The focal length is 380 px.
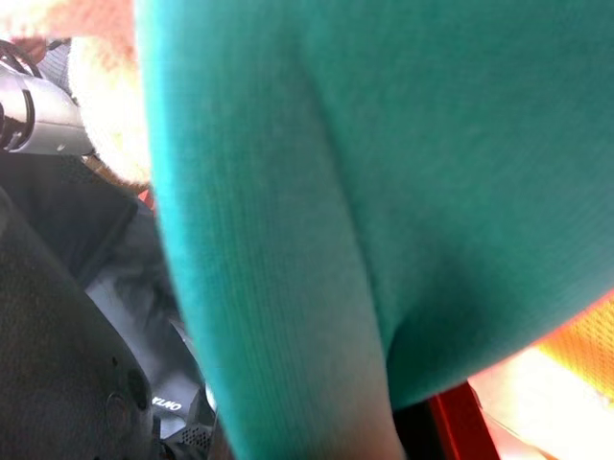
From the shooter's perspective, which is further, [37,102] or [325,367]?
[37,102]

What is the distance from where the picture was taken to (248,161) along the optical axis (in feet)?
0.163

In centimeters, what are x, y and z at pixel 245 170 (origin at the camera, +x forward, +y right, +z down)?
(5.0, -0.7, -0.8)

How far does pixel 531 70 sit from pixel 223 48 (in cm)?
4.4

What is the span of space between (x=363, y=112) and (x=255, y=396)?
0.044 meters

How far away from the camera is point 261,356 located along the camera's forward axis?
5.3 cm

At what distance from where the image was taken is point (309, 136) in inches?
2.07

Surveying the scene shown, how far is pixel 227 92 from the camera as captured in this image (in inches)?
1.90

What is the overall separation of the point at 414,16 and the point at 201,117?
3.1cm

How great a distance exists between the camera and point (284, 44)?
0.049 m

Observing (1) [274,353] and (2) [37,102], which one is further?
(2) [37,102]

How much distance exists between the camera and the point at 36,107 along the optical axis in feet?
0.912

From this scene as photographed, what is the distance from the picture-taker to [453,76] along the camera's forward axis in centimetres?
5.4

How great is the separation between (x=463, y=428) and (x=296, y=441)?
0.100 ft

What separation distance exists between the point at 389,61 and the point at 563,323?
5.5 centimetres

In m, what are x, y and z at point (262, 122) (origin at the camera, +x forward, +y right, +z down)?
(0.050, -0.005, -0.014)

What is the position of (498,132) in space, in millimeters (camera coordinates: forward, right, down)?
(56, 29, -14)

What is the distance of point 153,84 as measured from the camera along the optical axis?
1.88 inches

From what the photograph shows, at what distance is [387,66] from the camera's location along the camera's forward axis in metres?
0.052

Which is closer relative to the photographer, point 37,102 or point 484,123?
point 484,123

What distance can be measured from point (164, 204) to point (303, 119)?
0.022 m
